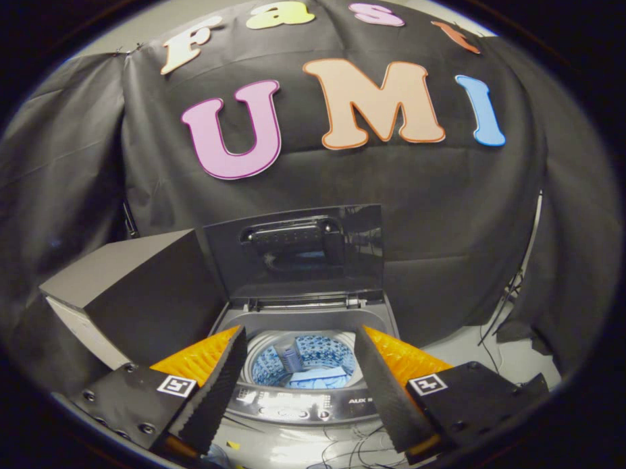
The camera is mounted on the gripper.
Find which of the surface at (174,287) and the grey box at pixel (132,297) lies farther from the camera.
surface at (174,287)
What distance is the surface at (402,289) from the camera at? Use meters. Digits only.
0.639
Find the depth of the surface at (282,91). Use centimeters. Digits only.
44.1
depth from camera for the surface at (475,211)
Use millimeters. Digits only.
528
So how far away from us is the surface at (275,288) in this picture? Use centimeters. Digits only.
46.2
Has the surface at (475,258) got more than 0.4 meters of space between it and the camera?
yes
